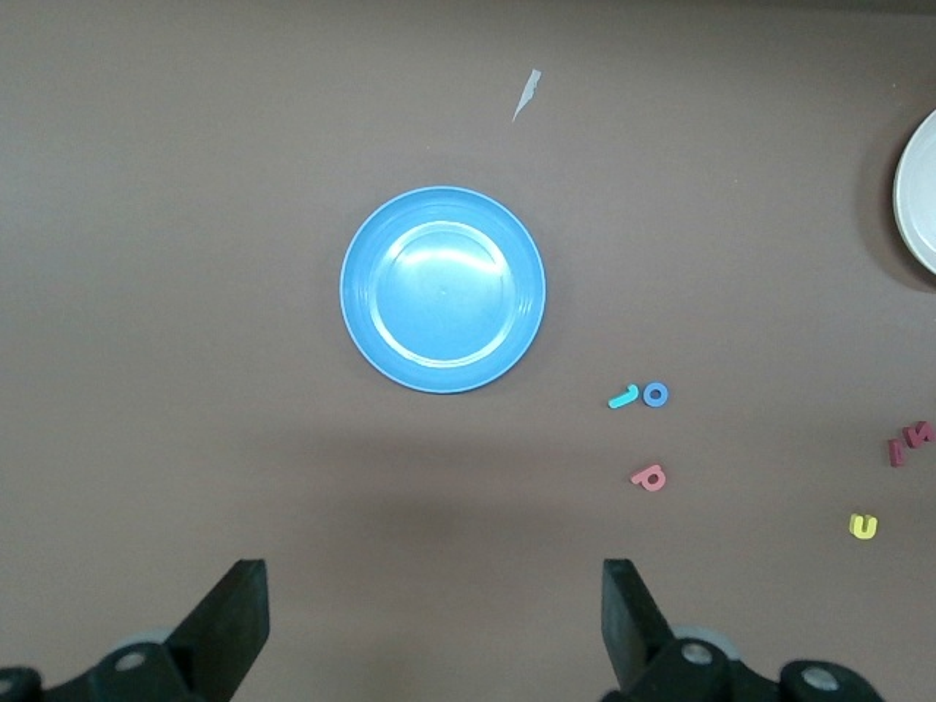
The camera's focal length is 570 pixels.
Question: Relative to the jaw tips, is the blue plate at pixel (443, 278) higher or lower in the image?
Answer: In the image, the blue plate at pixel (443, 278) appears higher than the jaw tips.

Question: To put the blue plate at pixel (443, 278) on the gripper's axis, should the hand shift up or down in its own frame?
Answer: Move up.

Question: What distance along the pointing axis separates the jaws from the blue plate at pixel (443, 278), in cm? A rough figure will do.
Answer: Around 41 centimetres forward.

